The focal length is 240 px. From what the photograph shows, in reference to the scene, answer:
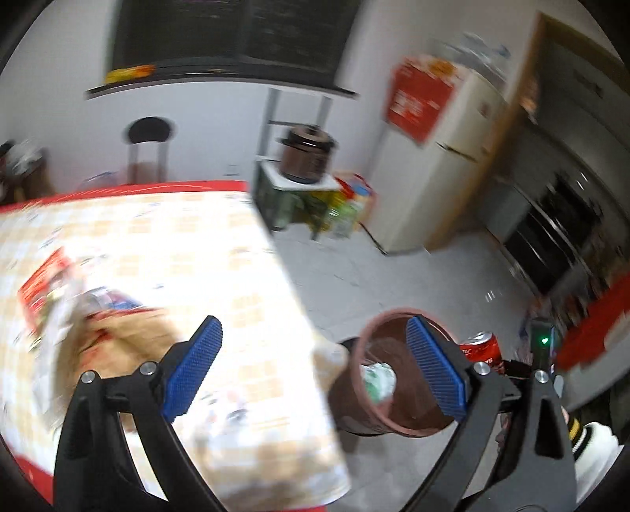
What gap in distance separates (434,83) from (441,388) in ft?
4.99

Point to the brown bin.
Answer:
(398, 417)

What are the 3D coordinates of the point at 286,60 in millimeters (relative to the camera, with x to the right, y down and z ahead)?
(-173, -1150, 1111)

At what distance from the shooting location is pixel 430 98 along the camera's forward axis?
107.3 cm

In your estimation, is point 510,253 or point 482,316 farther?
point 510,253

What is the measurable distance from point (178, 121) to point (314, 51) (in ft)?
3.00

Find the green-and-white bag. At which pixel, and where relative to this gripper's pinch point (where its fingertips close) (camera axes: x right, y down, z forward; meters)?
(377, 381), offset (0.144, 0.264, 0.364)

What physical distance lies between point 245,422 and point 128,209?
18.64 inches

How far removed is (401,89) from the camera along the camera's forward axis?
1.23m

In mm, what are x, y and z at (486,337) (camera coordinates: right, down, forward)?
(249, 124, 271)

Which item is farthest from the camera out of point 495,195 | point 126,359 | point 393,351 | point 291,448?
point 495,195

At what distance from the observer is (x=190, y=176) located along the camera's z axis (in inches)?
50.44

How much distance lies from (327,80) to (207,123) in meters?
0.78

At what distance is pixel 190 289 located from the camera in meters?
0.33

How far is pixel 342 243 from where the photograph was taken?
1.66 metres

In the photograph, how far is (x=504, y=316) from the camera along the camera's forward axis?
5.221 ft

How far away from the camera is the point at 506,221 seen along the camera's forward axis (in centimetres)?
227.8

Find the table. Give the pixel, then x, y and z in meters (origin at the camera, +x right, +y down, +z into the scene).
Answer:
(244, 284), at (-0.107, 0.047, 0.352)

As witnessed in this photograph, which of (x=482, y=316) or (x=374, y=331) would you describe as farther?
(x=482, y=316)

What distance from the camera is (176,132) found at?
1.04 metres
